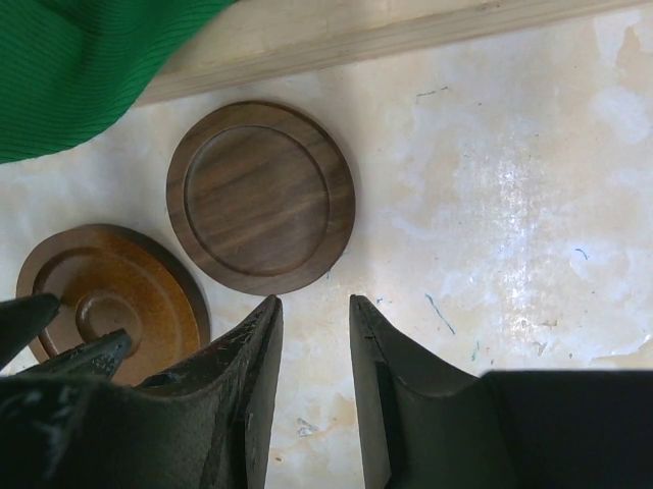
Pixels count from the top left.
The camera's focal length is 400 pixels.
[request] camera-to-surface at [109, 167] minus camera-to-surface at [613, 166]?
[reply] Approx. 37 mm.
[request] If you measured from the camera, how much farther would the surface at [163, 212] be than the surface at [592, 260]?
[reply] Approx. 28 mm.
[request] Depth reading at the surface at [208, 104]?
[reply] Approx. 180 mm.
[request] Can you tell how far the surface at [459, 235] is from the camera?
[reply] Approx. 177 mm.
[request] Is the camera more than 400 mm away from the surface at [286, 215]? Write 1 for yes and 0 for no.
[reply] 0
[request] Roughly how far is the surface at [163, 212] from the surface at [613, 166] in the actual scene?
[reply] Approx. 201 mm.
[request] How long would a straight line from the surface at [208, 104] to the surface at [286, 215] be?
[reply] Approx. 61 mm.
